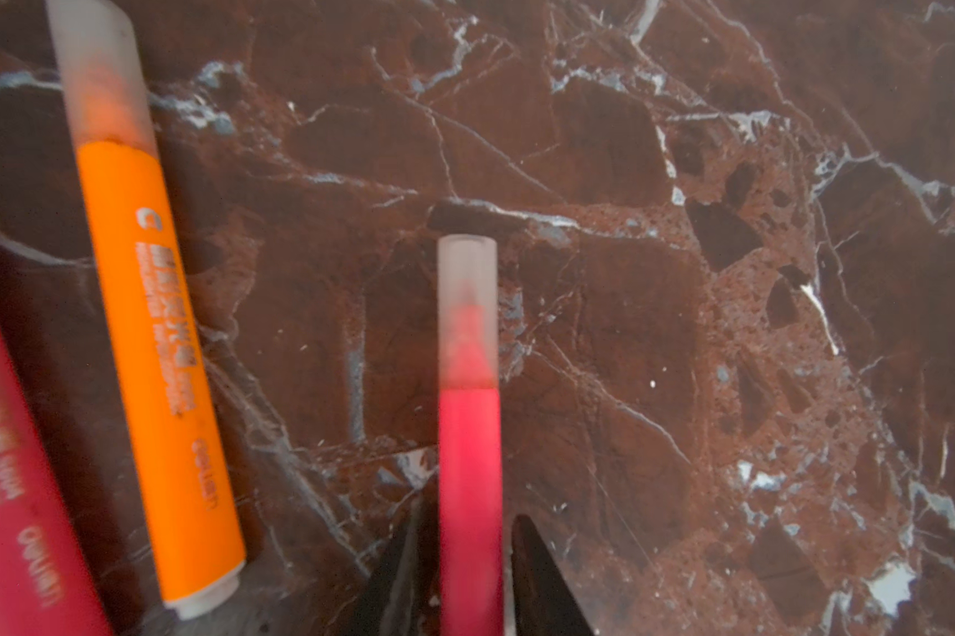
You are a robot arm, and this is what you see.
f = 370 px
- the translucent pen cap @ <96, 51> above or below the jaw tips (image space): Above.
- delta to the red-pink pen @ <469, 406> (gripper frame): Right by 2 millimeters; up by 34 millimeters; forward by 7 millimeters.
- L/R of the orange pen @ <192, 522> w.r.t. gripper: Left.
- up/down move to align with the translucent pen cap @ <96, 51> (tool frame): Up by 102 millimeters.
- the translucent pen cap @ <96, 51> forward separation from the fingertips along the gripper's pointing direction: 44 millimeters.
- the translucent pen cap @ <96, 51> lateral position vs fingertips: Left by 85 millimeters.
